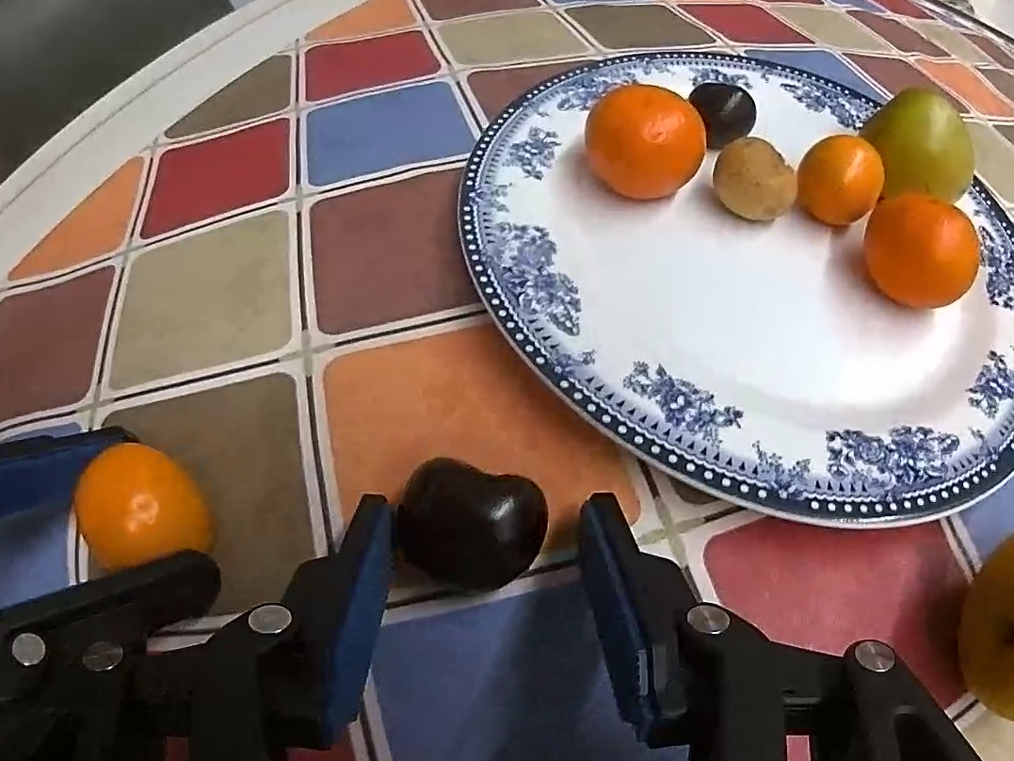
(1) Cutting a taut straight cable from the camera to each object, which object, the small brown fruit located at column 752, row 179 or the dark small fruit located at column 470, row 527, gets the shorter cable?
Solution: the dark small fruit
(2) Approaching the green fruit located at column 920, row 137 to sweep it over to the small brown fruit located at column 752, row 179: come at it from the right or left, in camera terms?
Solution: right
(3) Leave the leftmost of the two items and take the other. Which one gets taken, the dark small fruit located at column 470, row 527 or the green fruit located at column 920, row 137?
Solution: the green fruit
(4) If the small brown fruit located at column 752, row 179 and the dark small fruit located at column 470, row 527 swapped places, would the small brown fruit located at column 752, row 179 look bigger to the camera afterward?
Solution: yes
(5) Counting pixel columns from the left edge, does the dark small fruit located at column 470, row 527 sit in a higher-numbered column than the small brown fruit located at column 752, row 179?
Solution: no
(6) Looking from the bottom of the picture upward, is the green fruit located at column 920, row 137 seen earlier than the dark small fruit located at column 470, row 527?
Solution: no
